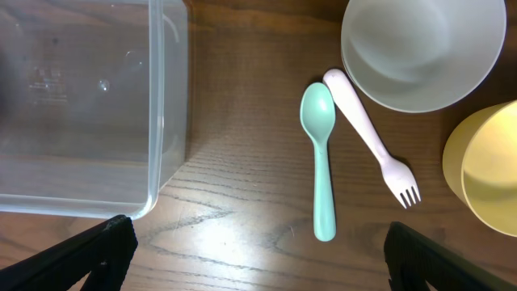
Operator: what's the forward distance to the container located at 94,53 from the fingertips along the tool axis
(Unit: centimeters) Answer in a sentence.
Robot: In the pointing direction, the distance still to close between the jaws and the container located at 94,53 is 20.1 cm.
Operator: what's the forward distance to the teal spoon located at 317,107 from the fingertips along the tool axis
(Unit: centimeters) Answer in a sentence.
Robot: In the pointing direction, the distance still to close between the jaws and the teal spoon located at 317,107 is 17.1 cm.
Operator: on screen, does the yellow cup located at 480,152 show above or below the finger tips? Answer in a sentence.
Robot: The yellow cup located at 480,152 appears above the finger tips in the picture.
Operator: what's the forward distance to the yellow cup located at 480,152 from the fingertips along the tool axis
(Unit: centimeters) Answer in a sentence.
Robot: In the pointing direction, the distance still to close between the jaws and the yellow cup located at 480,152 is 15.4 cm.
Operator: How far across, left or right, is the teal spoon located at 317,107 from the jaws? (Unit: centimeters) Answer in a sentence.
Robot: Centering the tool tip on the teal spoon located at 317,107 calls for a sideways translation of 5.7 cm to the right.
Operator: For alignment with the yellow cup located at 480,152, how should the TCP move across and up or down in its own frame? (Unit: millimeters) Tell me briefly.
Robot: Shift 214 mm to the right and 39 mm down.
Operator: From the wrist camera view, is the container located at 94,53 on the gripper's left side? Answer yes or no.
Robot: Yes.
